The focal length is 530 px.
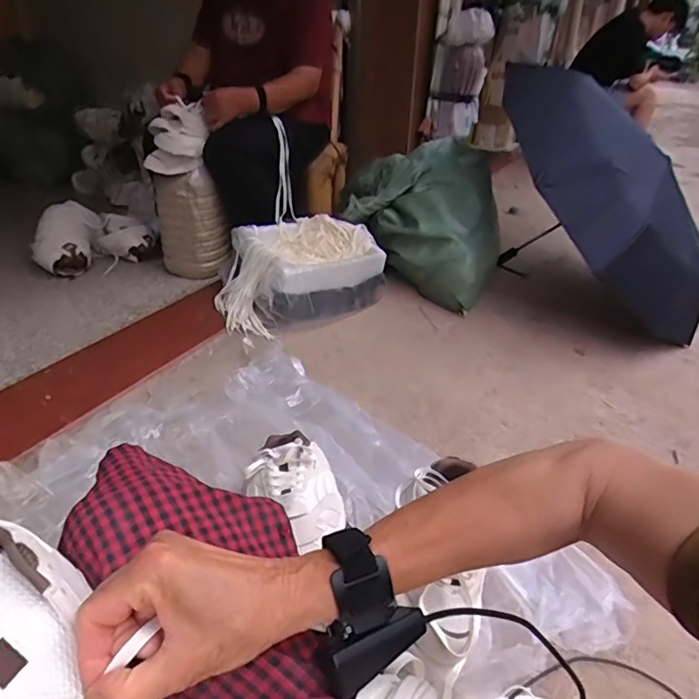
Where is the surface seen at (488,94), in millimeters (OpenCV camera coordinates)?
(651, -1190, 2465)

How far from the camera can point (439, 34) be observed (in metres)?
1.662

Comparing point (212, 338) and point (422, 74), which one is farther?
point (422, 74)

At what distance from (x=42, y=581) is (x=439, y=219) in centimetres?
128.9

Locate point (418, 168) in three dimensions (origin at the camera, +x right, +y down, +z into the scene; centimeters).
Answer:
(19.5, -51.5, 150.0)

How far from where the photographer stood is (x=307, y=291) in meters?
1.303

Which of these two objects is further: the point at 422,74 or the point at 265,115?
the point at 422,74

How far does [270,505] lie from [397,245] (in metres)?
1.154

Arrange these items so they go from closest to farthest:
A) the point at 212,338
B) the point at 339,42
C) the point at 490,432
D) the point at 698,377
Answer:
the point at 490,432 < the point at 212,338 < the point at 698,377 < the point at 339,42

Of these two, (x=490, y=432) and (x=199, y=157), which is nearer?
(x=490, y=432)

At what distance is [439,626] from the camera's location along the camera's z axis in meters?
0.654

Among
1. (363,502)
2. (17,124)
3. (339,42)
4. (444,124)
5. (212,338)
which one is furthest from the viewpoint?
(17,124)

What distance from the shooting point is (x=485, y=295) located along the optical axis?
164.1cm

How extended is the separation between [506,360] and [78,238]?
1.241 metres

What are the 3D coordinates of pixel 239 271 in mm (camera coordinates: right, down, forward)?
(-275, -196, 1325)

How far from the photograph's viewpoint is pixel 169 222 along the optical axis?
1435 mm

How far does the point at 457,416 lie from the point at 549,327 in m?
0.548

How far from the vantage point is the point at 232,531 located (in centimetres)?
38.6

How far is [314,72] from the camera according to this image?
55.14 inches

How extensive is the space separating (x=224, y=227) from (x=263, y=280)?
0.292 m

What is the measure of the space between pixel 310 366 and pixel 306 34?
92.1 centimetres

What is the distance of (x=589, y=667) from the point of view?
2.502ft

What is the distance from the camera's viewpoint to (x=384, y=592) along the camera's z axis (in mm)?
324
